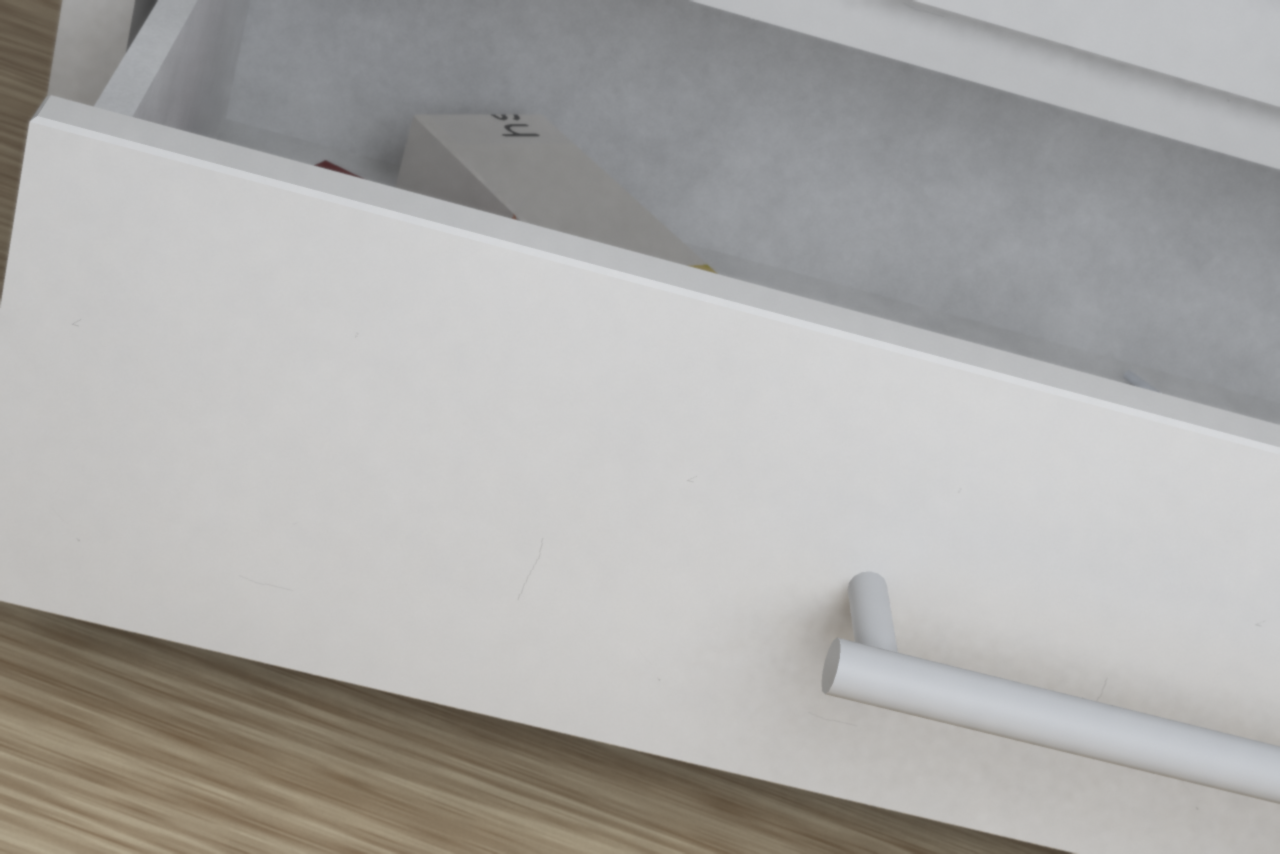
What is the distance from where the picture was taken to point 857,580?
0.43 meters

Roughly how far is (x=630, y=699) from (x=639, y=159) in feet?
0.84

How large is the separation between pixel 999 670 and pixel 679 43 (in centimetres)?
26.6

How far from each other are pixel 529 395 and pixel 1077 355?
323 millimetres

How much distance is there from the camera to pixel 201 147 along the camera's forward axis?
388mm

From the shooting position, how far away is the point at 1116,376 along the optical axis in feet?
2.23

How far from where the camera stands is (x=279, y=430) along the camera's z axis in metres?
0.41

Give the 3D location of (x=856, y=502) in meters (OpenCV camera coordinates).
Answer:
(0.043, 0.015, 0.419)

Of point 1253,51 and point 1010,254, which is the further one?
point 1010,254

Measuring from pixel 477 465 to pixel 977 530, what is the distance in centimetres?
10.0

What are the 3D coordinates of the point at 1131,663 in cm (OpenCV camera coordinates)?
(10.2, 4.9, 43.9)

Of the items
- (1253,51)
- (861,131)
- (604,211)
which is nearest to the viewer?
(1253,51)

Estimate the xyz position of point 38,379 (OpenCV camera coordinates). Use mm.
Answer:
(-115, -9, 406)

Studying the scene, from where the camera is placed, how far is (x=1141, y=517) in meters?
0.42

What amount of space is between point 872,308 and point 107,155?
0.34m

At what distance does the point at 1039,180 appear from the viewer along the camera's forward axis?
660 mm

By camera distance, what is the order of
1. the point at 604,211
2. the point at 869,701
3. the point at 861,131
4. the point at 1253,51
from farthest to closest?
the point at 861,131, the point at 604,211, the point at 1253,51, the point at 869,701

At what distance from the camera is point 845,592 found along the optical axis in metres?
0.43

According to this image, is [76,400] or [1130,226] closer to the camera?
[76,400]

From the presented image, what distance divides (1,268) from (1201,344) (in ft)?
1.23

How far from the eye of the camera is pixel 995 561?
0.43 metres

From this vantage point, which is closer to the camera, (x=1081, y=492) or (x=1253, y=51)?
(x=1081, y=492)

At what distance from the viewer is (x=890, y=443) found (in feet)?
1.35
